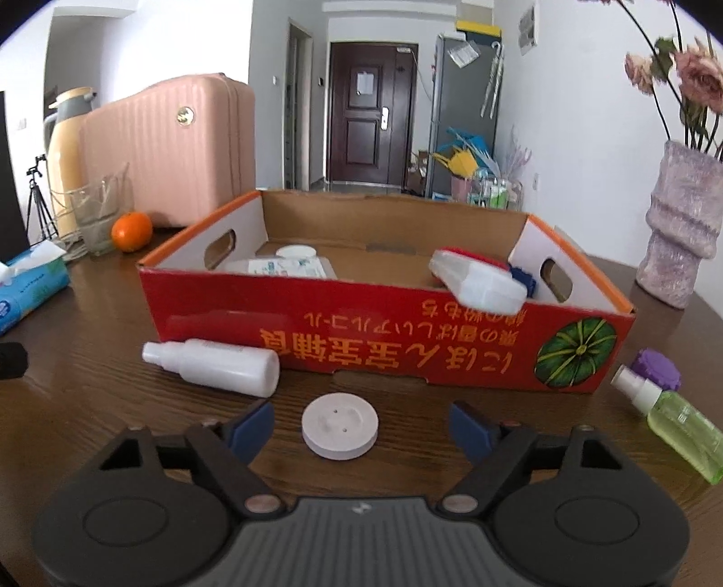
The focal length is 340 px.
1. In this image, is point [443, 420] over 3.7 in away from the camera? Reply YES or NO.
YES
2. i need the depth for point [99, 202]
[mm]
around 375 mm
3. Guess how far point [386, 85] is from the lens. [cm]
around 363.1 cm
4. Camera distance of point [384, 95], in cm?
around 372.8 cm
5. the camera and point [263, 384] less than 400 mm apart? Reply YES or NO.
YES
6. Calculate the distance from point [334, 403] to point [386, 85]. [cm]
around 475.5 cm
